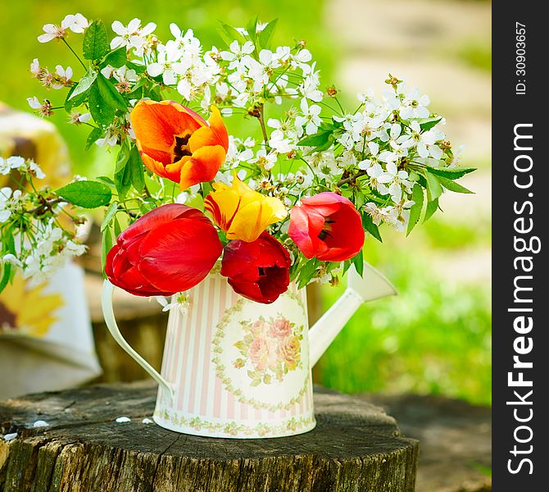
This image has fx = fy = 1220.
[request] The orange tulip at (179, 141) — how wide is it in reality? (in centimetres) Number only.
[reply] 8.0
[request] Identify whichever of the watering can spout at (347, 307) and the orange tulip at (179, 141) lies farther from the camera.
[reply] watering can spout
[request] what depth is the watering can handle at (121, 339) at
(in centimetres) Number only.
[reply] 104.1
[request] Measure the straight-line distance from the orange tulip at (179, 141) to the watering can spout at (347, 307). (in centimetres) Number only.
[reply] 27.4
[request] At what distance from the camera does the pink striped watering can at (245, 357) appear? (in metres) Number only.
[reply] 1.033
